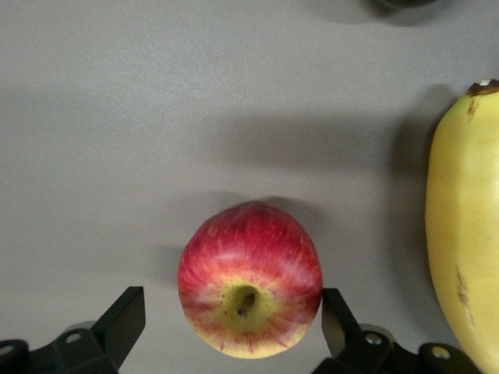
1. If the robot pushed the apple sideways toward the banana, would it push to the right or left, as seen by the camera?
right
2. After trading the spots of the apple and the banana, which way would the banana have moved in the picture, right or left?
left
